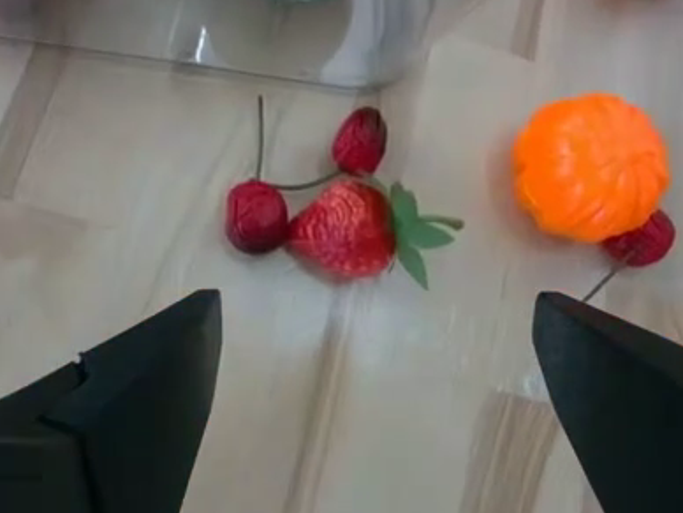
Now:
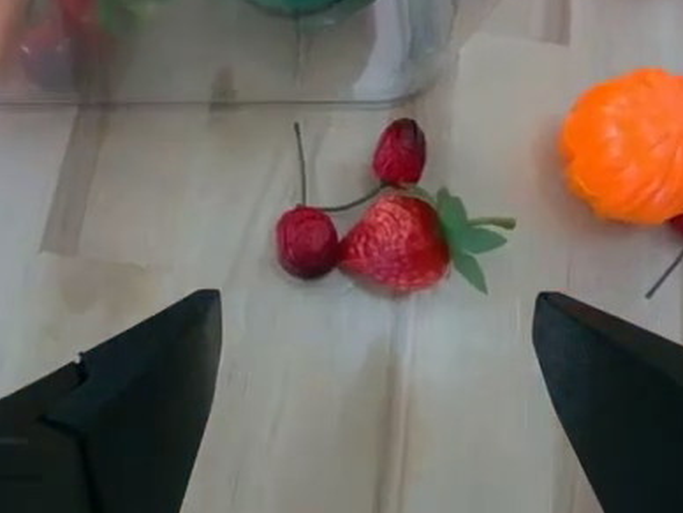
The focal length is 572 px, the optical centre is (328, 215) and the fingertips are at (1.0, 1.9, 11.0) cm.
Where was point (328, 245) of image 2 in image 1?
[277, 223]
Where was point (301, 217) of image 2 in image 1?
[254, 192]
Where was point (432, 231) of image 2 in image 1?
[382, 222]
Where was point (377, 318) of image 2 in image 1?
[317, 301]
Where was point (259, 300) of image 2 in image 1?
[201, 269]
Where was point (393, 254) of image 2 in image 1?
[341, 240]
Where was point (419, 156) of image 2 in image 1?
[379, 146]
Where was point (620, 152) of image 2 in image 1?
[569, 169]
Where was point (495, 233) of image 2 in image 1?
[443, 231]
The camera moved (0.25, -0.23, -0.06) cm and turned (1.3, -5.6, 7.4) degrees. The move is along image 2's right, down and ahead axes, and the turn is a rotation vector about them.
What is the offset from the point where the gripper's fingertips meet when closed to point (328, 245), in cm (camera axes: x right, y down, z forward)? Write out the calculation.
Same point in image 1: (277, 223)
Lens distortion: small
Without the rotation = (277, 223) rotated by (-1.3, 5.6, -7.4) degrees = (335, 239)
Parallax in x = 335 - 328 = 7 px, too small to triangulate
Estimated depth ≈ 18.3 cm
Right of the camera = (x - centre x) * depth / focal length = (328 - 328) * 18.3 / 572 = 0.0 cm
Down from the camera = (y - centre y) * depth / focal length = (245 - 215) * 18.3 / 572 = 1.0 cm
From the fingertips = (right, down, depth) - fingertips = (0.0, 1.0, 18.3) - (1.0, 1.9, 11.0) = (-1.0, -0.9, 7.3) cm
Would closing now pinch that exact spot? no
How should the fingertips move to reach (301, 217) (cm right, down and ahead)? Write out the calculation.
Same point in image 1: (254, 192)
Lens distortion: small
Without the rotation = (254, 192) rotated by (-1.3, 5.6, -7.4) degrees = (309, 211)
Parallax in x = 309 - 301 = 8 px, too small to triangulate
Estimated depth ≈ 18.5 cm
Right of the camera = (x - centre x) * depth / focal length = (301 - 328) * 18.5 / 572 = -0.9 cm
Down from the camera = (y - centre y) * depth / focal length = (217 - 215) * 18.5 / 572 = 0.1 cm
From the fingertips = (right, down, depth) - fingertips = (-0.9, 0.1, 18.5) - (1.0, 1.9, 11.0) = (-1.9, -1.8, 7.5) cm
Would closing now pinch that exact spot? no
